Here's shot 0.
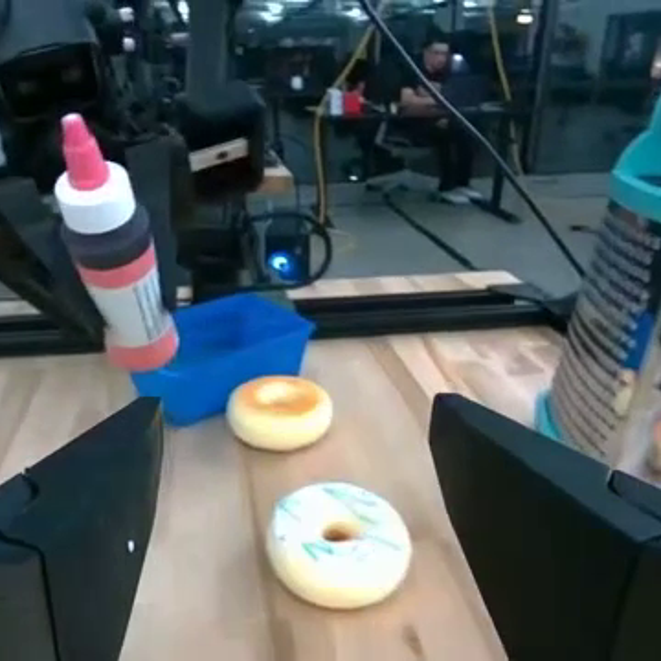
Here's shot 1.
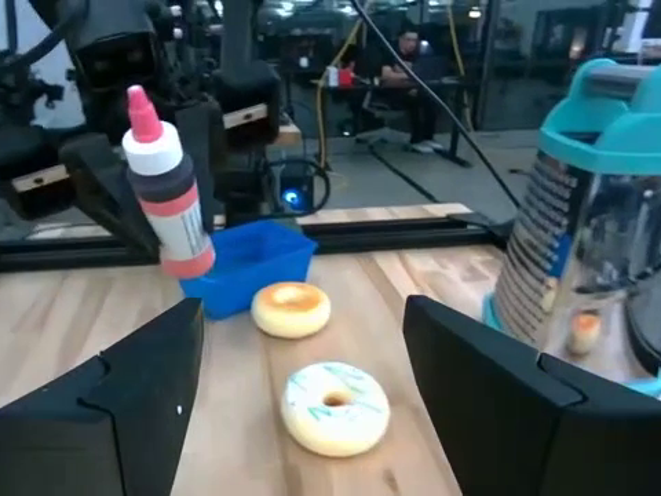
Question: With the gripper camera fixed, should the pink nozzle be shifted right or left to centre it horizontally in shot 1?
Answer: right

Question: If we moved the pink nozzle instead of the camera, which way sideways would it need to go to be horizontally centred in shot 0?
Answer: right

